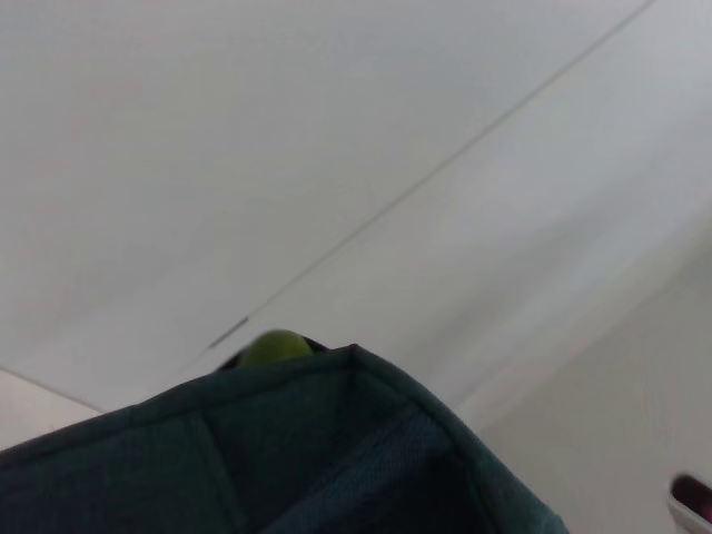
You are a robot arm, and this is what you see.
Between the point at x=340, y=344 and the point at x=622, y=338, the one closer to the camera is the point at x=340, y=344.
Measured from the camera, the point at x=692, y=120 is 3 ft away.
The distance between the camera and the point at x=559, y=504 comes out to 5 ft.
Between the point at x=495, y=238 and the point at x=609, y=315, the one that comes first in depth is the point at x=495, y=238.
